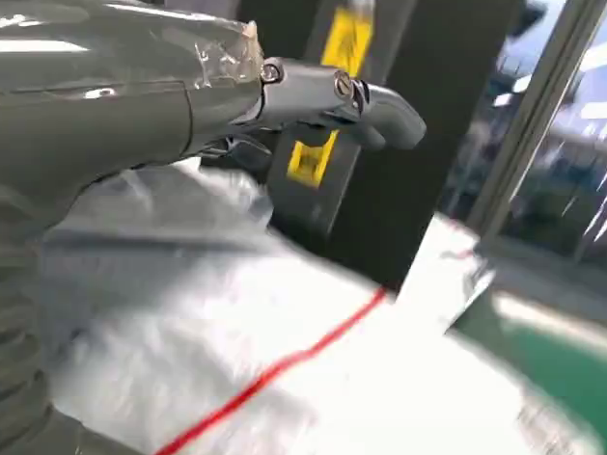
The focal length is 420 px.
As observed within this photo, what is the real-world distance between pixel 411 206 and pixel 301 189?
0.06 metres

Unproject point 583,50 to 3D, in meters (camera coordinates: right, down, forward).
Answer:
(0.969, -0.614, 1.378)

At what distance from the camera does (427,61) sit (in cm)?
18.5

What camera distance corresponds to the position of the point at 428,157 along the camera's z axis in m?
0.19

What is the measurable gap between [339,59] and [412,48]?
0.04 meters

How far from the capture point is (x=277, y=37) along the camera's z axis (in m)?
0.21

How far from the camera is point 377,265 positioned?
0.674ft

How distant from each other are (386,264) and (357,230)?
0.073 ft

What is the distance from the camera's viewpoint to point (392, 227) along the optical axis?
20.0 centimetres

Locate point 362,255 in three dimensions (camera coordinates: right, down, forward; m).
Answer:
(0.030, 0.014, 0.208)

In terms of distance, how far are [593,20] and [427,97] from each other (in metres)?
1.63

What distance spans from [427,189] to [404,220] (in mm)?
18

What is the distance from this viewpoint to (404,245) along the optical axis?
0.20m

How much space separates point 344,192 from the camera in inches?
8.15

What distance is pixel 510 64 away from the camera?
5.104ft

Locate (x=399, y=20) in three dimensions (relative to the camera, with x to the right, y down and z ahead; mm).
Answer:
(44, -96, 188)

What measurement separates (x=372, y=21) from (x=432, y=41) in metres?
0.03

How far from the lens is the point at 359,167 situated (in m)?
0.20
